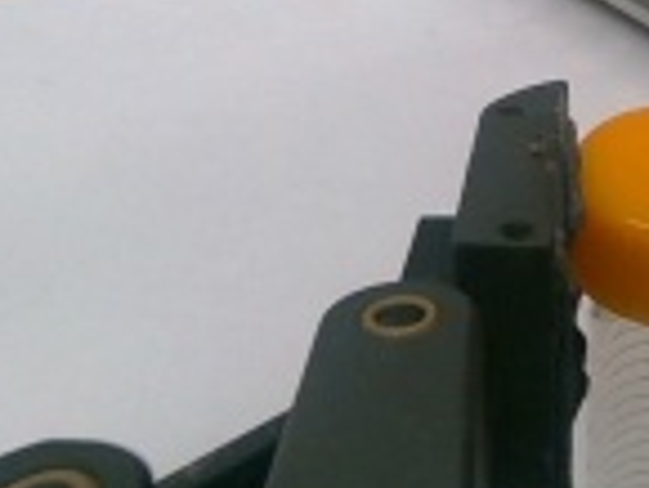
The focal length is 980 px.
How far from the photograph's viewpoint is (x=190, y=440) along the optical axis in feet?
0.81

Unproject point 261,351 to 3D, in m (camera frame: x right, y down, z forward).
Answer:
(-0.014, 0.027, 0.265)

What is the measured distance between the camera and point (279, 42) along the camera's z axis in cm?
37.5

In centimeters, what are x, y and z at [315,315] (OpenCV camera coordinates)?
(-0.1, 1.9, 27.3)

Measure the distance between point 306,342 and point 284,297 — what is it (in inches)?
0.70

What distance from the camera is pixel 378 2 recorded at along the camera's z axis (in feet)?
1.29

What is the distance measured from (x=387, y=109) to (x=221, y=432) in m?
0.14

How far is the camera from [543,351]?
7.9 centimetres

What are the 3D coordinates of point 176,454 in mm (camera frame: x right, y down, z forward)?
(-32, 48, 245)

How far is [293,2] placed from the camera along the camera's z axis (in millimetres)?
397

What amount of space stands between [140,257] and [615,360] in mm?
214

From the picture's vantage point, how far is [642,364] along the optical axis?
96mm

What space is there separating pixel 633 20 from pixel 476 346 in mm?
331

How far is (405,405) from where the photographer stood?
0.07m

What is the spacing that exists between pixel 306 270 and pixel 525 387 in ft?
0.68

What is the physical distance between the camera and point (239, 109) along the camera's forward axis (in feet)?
1.13

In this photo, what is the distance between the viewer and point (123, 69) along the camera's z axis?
36.8 centimetres
